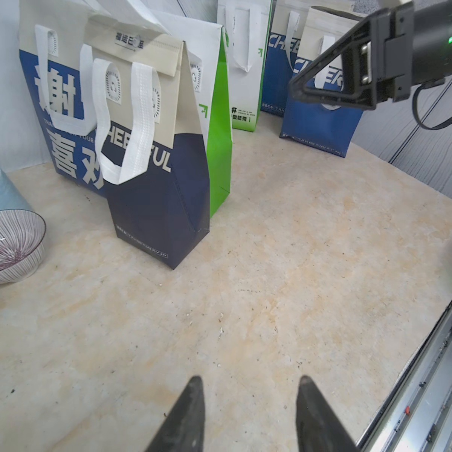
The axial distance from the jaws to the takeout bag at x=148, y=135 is 21.8cm.
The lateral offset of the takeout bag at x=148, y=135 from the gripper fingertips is 9.8cm to the left.
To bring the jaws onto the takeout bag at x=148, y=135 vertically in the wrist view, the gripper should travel 5.6cm up.
